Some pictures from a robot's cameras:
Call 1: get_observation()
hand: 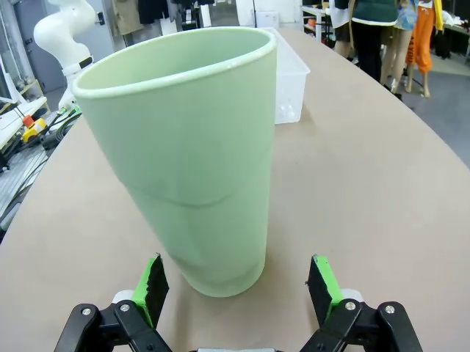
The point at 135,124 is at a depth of 3.0 in.
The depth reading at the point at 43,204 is 11.1 in.
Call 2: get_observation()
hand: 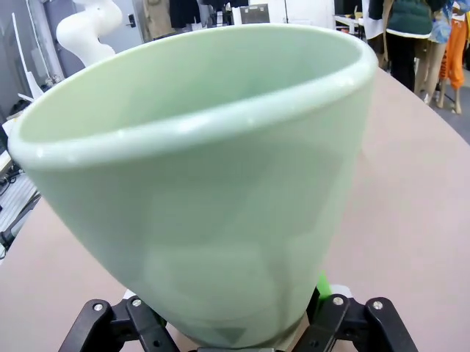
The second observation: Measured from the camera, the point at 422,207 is 8.1 in away.
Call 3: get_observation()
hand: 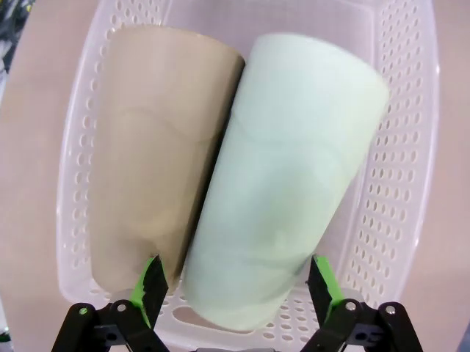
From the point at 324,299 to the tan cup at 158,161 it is 3.9 in.
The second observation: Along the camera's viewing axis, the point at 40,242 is 9.4 in out.
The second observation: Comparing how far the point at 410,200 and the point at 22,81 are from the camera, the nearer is the point at 410,200.
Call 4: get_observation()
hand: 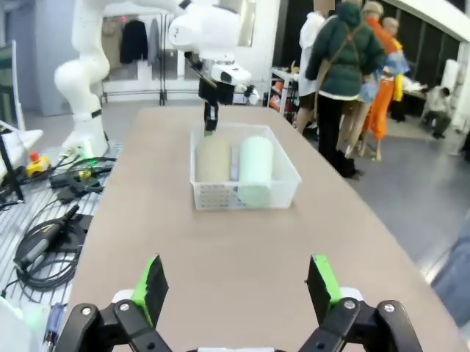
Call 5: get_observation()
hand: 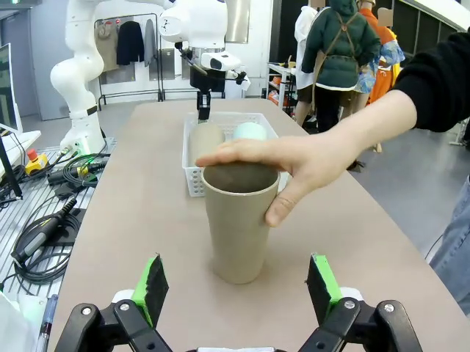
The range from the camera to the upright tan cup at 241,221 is 10.8 in.
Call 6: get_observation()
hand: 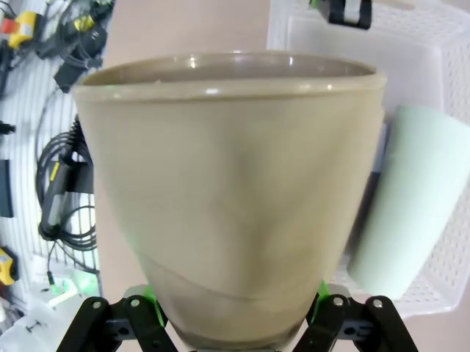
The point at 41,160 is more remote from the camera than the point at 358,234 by 8.2 in.
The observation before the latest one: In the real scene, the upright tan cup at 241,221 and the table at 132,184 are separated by 14.2 in, point to point.
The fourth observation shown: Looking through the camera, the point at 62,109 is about 139.8 in away.
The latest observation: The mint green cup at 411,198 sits 6.8 in from the camera.
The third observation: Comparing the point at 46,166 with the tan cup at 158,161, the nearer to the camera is the tan cup at 158,161.
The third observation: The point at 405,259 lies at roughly 4.9 in from the camera.
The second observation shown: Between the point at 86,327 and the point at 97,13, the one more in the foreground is the point at 86,327.
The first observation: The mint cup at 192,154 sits 3.4 in from the camera.
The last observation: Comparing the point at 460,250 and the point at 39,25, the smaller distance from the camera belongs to the point at 460,250.
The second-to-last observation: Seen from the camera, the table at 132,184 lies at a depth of 21.7 in.
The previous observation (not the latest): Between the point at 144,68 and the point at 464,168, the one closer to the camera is the point at 464,168.
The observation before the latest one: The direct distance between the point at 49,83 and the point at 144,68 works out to 62.8 in.
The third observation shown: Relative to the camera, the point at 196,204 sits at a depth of 5.9 in.
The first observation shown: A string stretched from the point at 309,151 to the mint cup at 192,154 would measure 9.1 in.
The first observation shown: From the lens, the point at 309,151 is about 11.6 in away.
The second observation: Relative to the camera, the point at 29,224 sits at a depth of 10.3 in.
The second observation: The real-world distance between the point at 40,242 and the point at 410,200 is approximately 15.3 in.
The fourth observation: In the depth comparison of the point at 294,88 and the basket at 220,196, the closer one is the basket at 220,196.
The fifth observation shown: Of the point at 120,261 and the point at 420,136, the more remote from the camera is the point at 420,136.
